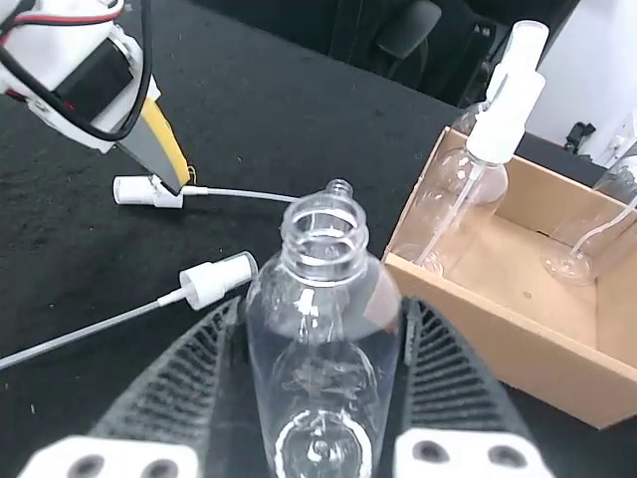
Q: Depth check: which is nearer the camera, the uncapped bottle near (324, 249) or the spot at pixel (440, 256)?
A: uncapped bottle near (324, 249)
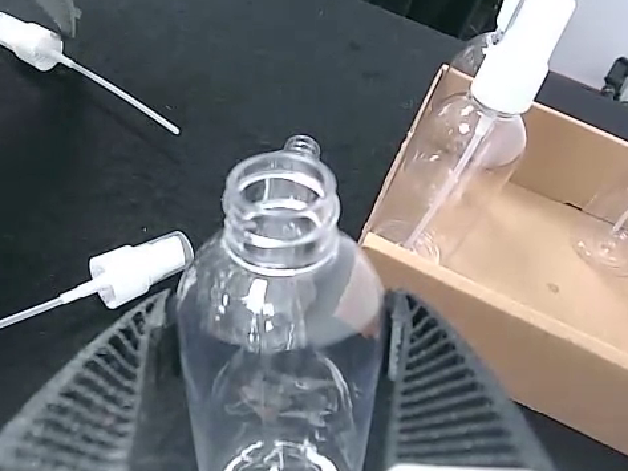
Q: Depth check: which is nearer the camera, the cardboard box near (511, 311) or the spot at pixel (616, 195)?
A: cardboard box near (511, 311)
